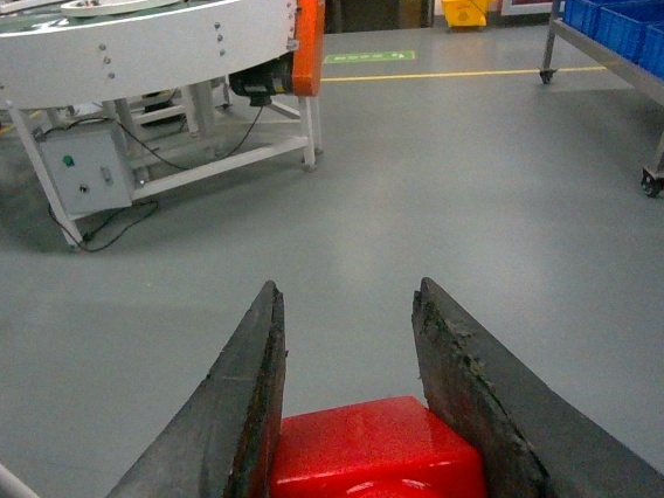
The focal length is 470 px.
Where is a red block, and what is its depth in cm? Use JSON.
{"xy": [377, 450], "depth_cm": 7.3}
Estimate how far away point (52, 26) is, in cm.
183.1
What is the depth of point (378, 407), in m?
0.088
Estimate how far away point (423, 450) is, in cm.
7.3
